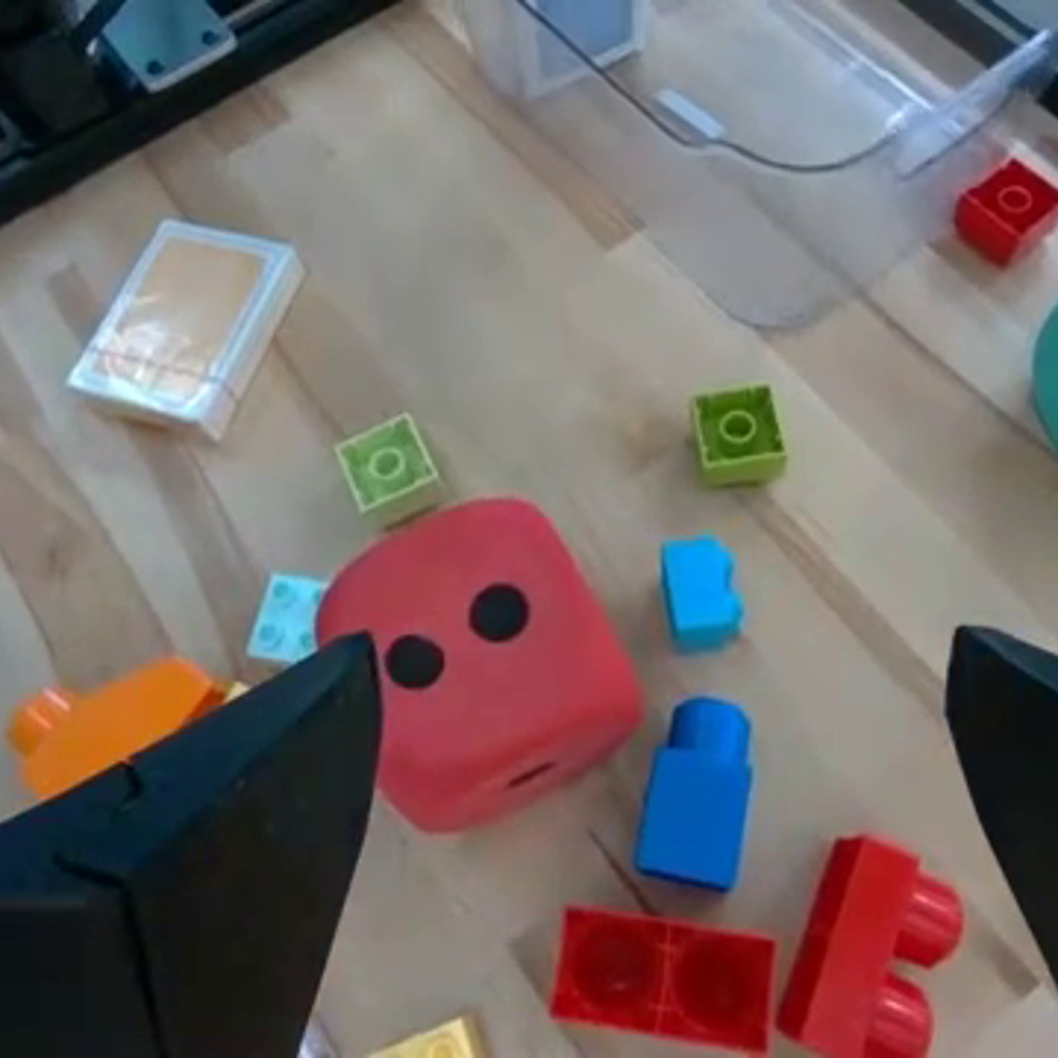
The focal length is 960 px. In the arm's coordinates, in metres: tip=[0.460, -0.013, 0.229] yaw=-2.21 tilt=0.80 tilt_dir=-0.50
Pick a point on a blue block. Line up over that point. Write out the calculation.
Blue block: pixel (692, 839)
Where the gripper would land: (724, 863)
Error right in the picture ≈ -0.010 m
Error up in the picture ≈ 0.006 m
Picture right, in the arm's axes = (cos(yaw), sin(yaw)) = (cos(-2.21), sin(-2.21)) = (-0.597, -0.803)
Picture up, in the arm's axes = (-sin(yaw), cos(yaw)) = (0.803, -0.597)
Move = error right · picture right + error up · picture up = -0.010 · (-0.597, -0.803) + 0.006 · (0.803, -0.597) = (0.011, 0.004) m
Goal = tip + move = (0.460, -0.013) + (0.011, 0.004) = (0.471, -0.009) m
Length of the move = √(0.011² + 0.004²) = 0.012 m
Lined up already (within 0.02 m)? 0.012 < 0.02, so yes
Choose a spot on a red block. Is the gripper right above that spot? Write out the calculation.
Red block: pixel (665, 980)
Where the gripper would land: (724, 863)
Error right in the picture ≈ -0.019 m
Error up in the picture ≈ -0.033 m
Picture right, in the arm's axes = (cos(yaw), sin(yaw)) = (cos(-2.21), sin(-2.21)) = (-0.597, -0.803)
Picture up, in the arm's axes = (-sin(yaw), cos(yaw)) = (0.803, -0.597)
Move = error right · picture right + error up · picture up = -0.019 · (-0.597, -0.803) + (-0.033) · (0.803, -0.597) = (-0.015, 0.035) m
Goal = tip + move = (0.460, -0.013) + (-0.015, 0.035) = (0.445, 0.022) m
Length of the move = √((-0.015)² + 0.035²) = 0.038 m
Lined up (within 0.02 m)? 0.038 ≥ 0.02, so no
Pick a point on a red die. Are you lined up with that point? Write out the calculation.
Red die: pixel (506, 674)
Where the gripper would land: (724, 863)
Error right in the picture ≈ -0.058 m
Error up in the picture ≈ 0.046 m
Picture right, in the arm's axes = (cos(yaw), sin(yaw)) = (cos(-2.21), sin(-2.21)) = (-0.597, -0.803)
Picture up, in the arm's axes = (-sin(yaw), cos(yaw)) = (0.803, -0.597)
Move = error right · picture right + error up · picture up = -0.058 · (-0.597, -0.803) + 0.046 · (0.803, -0.597) = (0.072, 0.019) m
Goal = tip + move = (0.460, -0.013) + (0.072, 0.019) = (0.532, 0.006) m
Length of the move = √(0.072² + 0.019²) = 0.074 m
Lined up (within 0.02 m)? 0.074 ≥ 0.02, so no
